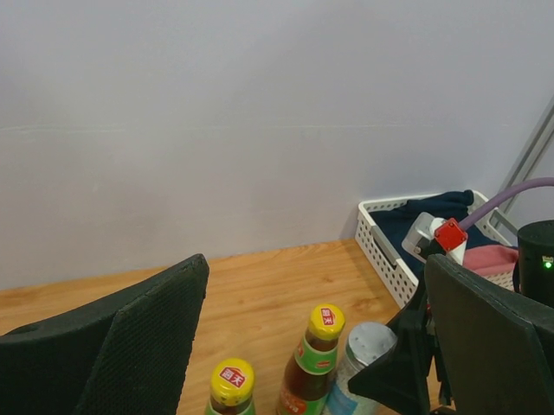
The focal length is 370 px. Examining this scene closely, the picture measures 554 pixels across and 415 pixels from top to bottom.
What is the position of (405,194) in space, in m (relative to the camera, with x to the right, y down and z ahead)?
(0.244, -0.025, 0.686)

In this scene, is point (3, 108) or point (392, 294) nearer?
point (3, 108)

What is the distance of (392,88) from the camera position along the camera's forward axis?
0.537m

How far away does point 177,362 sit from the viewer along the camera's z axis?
0.118 m

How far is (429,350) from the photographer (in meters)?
0.289

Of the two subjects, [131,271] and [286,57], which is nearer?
[286,57]

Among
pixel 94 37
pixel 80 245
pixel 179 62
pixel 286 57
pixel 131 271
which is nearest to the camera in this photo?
pixel 94 37

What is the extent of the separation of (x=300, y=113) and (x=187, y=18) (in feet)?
0.599

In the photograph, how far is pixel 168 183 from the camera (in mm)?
526

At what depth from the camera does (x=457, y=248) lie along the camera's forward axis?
0.894ft

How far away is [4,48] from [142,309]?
16.10 inches

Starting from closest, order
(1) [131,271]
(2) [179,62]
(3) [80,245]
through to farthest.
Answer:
(2) [179,62] → (3) [80,245] → (1) [131,271]

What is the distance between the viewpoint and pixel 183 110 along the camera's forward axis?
0.471 m

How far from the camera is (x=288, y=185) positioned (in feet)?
1.933

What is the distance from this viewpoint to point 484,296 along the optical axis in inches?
3.66

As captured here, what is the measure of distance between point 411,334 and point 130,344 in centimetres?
24.1

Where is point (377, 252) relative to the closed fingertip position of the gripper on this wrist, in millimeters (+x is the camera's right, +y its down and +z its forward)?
(156, 58, 475)

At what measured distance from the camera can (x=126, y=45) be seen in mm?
412

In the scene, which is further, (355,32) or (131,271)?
(131,271)

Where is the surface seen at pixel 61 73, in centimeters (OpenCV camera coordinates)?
(-22.1, -13.9, 41.2)

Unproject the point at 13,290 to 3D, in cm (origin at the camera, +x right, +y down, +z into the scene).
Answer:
(-35.8, 11.4, 54.8)

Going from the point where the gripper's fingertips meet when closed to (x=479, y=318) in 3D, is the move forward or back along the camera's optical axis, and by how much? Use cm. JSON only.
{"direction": "back", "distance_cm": 5.3}

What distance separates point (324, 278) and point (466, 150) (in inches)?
14.15

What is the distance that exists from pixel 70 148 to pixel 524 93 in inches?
28.09

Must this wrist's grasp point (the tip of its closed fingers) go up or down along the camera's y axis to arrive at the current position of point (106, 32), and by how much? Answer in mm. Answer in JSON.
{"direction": "up", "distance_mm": 198}

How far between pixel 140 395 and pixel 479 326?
8.9 cm

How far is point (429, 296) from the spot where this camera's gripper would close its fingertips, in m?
0.046
